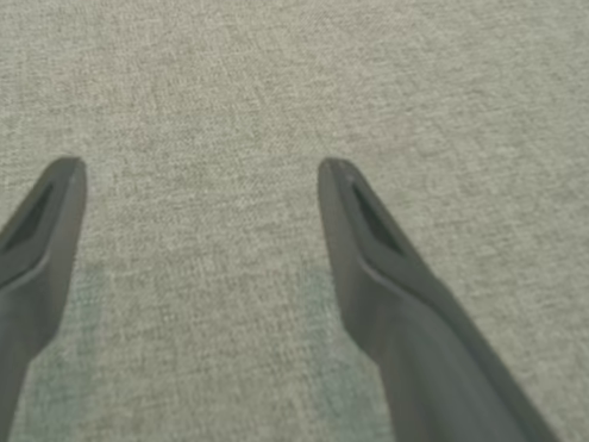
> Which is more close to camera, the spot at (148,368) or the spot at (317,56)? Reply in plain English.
Out of the spot at (148,368) and the spot at (317,56), closest to the camera is the spot at (148,368).
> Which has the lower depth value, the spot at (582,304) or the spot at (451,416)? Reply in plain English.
In the depth comparison of the spot at (582,304) and the spot at (451,416), the closer one is the spot at (451,416).
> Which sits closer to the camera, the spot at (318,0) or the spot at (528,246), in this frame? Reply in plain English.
Between the spot at (318,0) and the spot at (528,246), the one that comes first in depth is the spot at (528,246).
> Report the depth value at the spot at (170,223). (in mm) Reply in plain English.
From where the picture was taken, the spot at (170,223) is about 128mm away.
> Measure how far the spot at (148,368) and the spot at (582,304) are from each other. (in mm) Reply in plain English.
The vector from the spot at (148,368) to the spot at (582,304) has a length of 89mm.
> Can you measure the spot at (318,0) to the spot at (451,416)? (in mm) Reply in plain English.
The vector from the spot at (318,0) to the spot at (451,416) has a length of 143mm.
